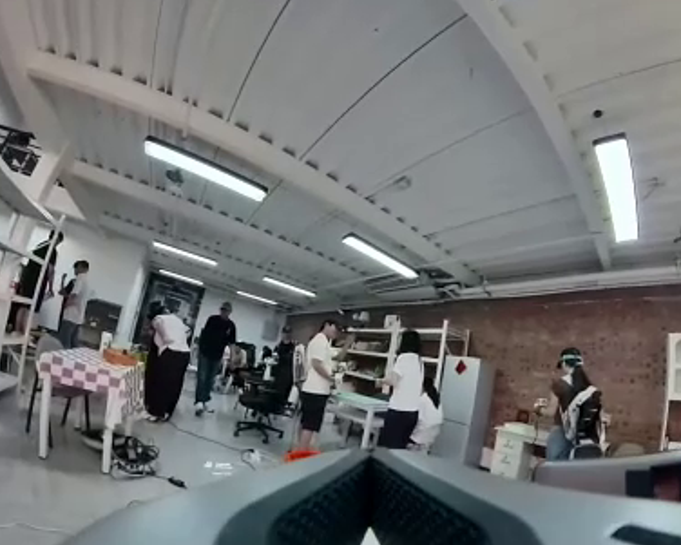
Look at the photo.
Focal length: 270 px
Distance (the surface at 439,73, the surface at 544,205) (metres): 1.59
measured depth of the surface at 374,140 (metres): 2.12
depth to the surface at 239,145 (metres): 2.23
